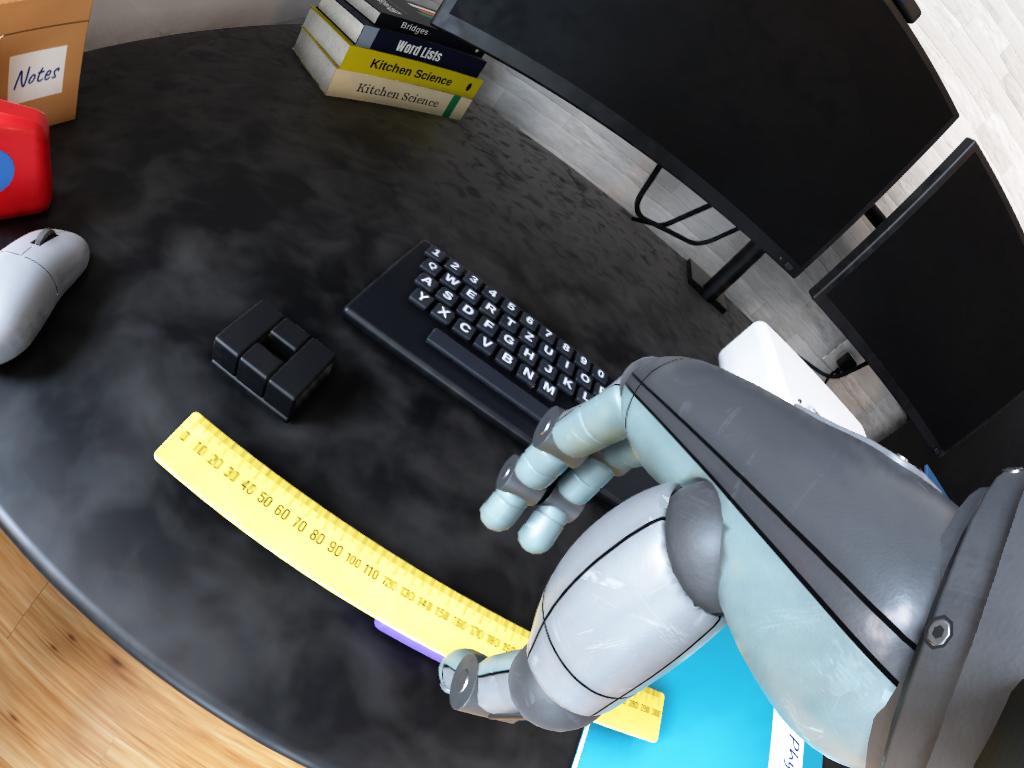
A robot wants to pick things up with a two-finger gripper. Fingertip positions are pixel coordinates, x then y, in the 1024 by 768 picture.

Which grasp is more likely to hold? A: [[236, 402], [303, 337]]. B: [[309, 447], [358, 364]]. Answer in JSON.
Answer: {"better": "A", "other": "slips"}

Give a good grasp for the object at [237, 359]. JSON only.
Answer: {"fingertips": [[208, 339], [311, 426]]}

